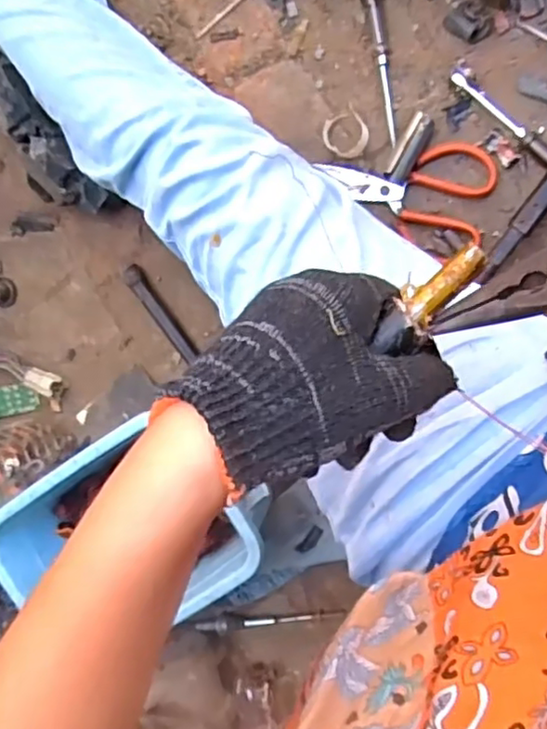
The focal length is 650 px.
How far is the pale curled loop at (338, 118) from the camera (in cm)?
69.9
